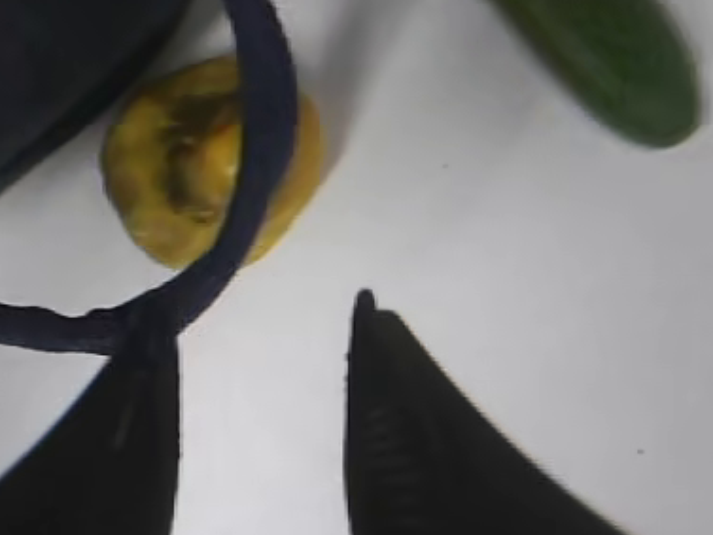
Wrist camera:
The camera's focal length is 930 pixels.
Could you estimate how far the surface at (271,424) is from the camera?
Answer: Looks like 34.7 cm.
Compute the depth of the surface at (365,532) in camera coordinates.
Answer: About 11.1 cm from the camera.
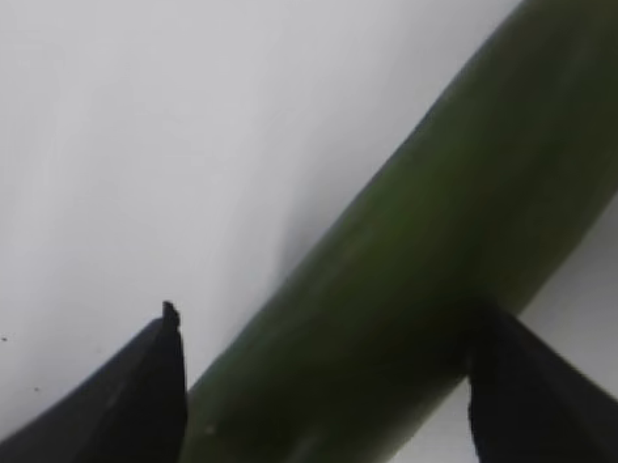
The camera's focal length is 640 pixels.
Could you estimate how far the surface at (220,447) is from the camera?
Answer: Looks like 12.3 cm.
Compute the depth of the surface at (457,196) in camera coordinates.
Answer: About 12.1 cm from the camera.
